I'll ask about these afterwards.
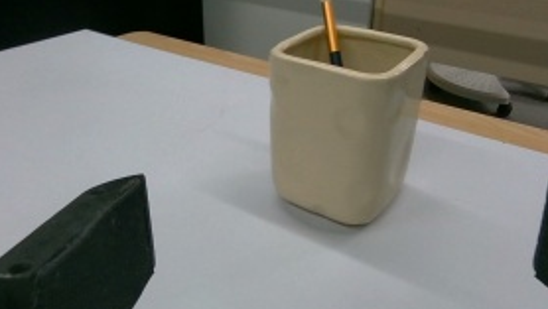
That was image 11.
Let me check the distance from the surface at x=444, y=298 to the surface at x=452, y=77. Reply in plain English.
The segment joining the surface at x=444, y=298 and the surface at x=452, y=77 has a length of 1.805 m.

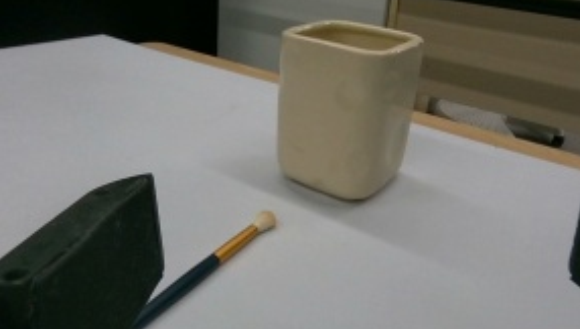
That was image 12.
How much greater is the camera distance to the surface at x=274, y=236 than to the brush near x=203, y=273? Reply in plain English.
The extra depth of the surface at x=274, y=236 over the brush near x=203, y=273 is 0.036 m.

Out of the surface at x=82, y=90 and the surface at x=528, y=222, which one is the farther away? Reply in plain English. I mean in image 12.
Of the surface at x=82, y=90 and the surface at x=528, y=222, the one farther from the camera is the surface at x=82, y=90.

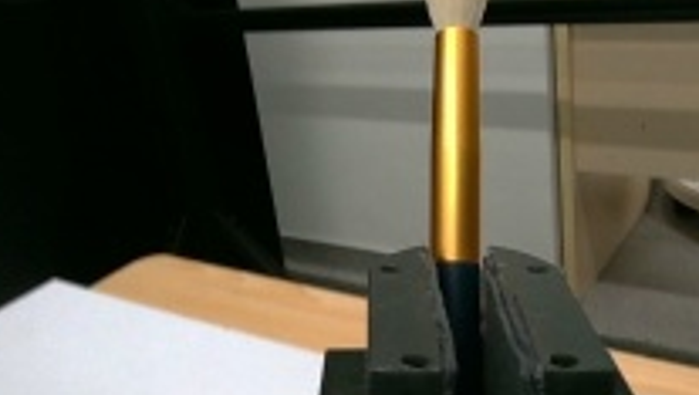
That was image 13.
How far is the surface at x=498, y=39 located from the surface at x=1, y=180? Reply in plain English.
Between the surface at x=498, y=39 and the surface at x=1, y=180, the distance is 0.973 m.

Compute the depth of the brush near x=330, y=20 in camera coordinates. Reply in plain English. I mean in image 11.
The brush near x=330, y=20 lies at roughly 0.292 m from the camera.

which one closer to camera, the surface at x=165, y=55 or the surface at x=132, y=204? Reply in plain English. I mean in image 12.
In the depth comparison of the surface at x=165, y=55 and the surface at x=132, y=204, the closer one is the surface at x=132, y=204.

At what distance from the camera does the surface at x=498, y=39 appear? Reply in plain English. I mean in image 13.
Along the camera's viewing axis, the surface at x=498, y=39 is 1.408 m out.

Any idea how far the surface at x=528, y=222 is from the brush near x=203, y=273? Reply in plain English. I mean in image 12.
The 3D distance between the surface at x=528, y=222 and the brush near x=203, y=273 comes to 0.218 m.

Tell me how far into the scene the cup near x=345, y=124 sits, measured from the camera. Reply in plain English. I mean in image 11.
The cup near x=345, y=124 lies at roughly 0.235 m from the camera.

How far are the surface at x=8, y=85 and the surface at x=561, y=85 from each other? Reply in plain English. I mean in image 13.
The distance separating the surface at x=8, y=85 and the surface at x=561, y=85 is roughly 1.030 m.

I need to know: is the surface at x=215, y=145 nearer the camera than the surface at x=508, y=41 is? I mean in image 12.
Yes

